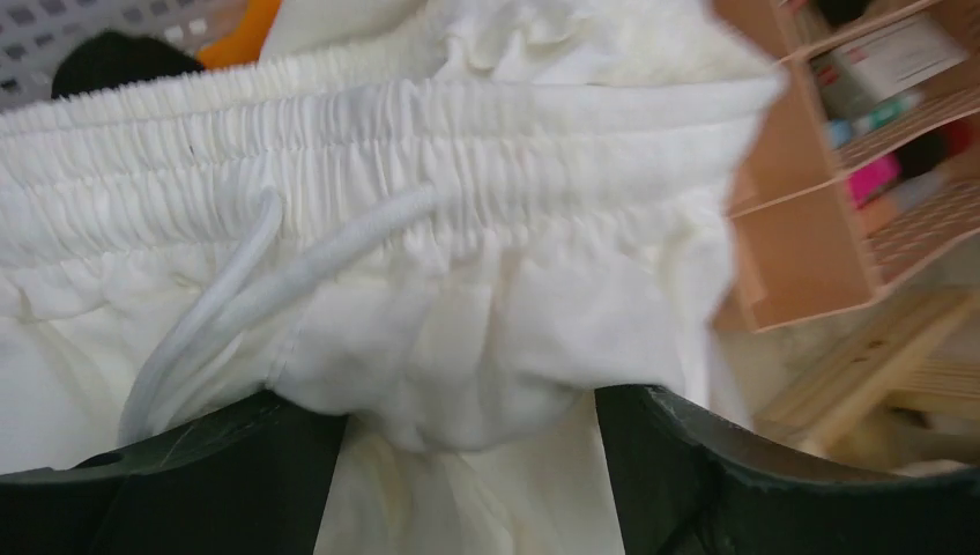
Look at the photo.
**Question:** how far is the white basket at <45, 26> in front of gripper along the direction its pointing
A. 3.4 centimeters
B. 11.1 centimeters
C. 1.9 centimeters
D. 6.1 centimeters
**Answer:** B

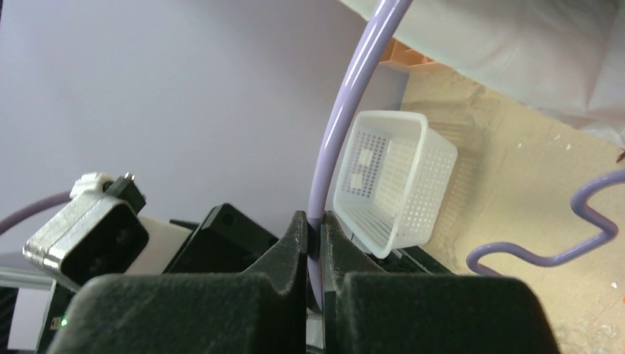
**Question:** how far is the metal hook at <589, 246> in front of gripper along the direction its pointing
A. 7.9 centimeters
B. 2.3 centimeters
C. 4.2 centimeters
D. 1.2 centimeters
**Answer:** A

